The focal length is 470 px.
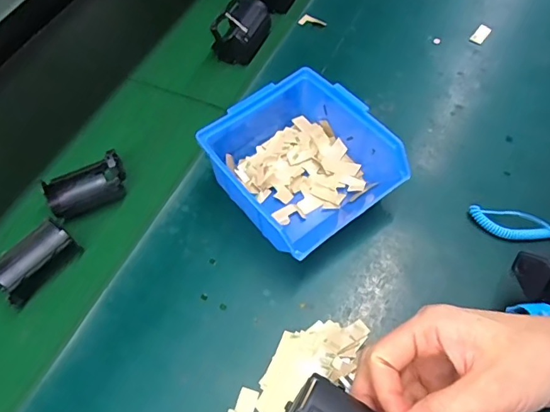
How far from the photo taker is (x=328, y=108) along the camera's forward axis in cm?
42.0

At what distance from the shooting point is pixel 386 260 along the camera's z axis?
391 millimetres

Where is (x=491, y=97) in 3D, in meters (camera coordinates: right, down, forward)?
(0.216, -0.108, 0.473)

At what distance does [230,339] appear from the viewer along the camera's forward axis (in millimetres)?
359

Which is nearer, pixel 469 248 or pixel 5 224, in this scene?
pixel 469 248

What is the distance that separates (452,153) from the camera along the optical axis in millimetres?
444

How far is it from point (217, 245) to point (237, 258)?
0.022m

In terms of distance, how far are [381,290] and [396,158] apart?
0.107m

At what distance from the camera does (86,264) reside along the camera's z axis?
0.428 m

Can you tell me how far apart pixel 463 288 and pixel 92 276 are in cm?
32.1

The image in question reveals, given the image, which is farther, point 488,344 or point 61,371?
point 61,371

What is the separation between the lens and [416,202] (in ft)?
1.363

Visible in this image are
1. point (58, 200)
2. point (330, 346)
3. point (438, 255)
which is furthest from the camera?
point (58, 200)

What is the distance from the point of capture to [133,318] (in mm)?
369

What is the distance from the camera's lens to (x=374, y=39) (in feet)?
1.734

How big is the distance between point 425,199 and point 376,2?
0.275 m

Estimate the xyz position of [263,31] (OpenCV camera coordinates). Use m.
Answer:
(-0.013, -0.196, 0.528)

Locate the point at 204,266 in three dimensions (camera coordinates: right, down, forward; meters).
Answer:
(-0.059, 0.050, 0.392)

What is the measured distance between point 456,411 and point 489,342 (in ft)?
0.138

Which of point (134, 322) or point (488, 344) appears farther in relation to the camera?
point (134, 322)

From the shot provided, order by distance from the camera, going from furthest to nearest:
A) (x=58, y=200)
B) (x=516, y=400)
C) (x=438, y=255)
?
1. (x=58, y=200)
2. (x=438, y=255)
3. (x=516, y=400)

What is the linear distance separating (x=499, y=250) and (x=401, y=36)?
26.6 centimetres

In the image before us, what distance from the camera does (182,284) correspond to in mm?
383
